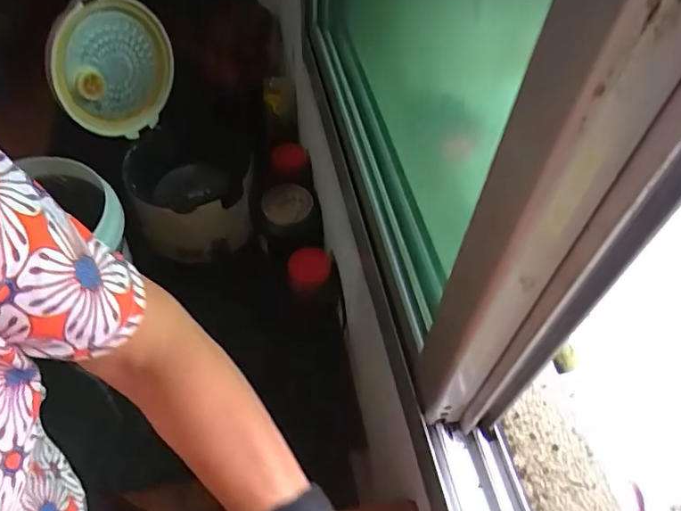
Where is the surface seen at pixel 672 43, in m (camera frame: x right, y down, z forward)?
(0.114, -0.073, 0.183)

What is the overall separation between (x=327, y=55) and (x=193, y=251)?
0.42 meters

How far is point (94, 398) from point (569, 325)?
73.7cm

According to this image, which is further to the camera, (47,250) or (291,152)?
(291,152)

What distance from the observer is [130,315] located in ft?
0.94

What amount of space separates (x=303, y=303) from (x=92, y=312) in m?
0.74

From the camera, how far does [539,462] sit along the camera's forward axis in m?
0.51

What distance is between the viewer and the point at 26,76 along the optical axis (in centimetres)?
76.5

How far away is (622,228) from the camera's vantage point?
264mm

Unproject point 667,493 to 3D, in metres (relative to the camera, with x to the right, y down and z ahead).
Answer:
(0.686, 0.502, 1.113)

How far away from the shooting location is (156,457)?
78.7 cm

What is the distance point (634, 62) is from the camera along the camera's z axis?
0.19 meters

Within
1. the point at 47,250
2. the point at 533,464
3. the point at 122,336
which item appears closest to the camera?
the point at 47,250

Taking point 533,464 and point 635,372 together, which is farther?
point 635,372

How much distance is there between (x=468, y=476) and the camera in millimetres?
474

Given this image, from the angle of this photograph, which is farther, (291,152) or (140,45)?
(291,152)

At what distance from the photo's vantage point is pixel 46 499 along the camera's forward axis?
0.37 metres

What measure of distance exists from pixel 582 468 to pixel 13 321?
50.6 cm

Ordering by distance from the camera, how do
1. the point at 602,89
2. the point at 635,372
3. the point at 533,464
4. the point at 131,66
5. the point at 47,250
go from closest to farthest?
1. the point at 602,89
2. the point at 47,250
3. the point at 533,464
4. the point at 131,66
5. the point at 635,372

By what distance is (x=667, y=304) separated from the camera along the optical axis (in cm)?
105.3

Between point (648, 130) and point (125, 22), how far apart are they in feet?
2.72

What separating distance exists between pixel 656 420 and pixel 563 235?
1089 mm

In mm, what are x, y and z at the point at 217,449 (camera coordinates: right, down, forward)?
(-74, 117, 302)
